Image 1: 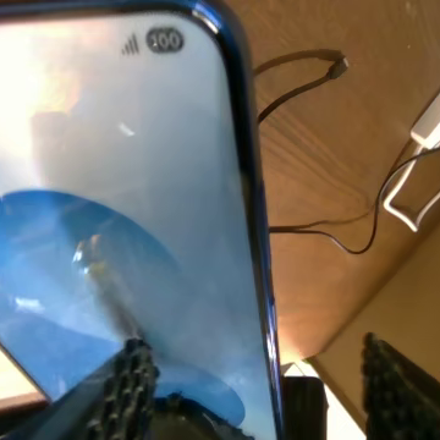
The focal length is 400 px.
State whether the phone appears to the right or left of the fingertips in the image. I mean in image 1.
left
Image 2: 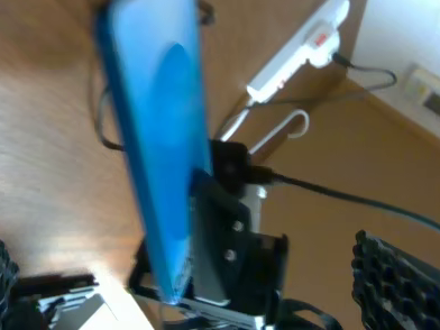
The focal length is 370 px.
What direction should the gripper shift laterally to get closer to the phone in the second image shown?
left
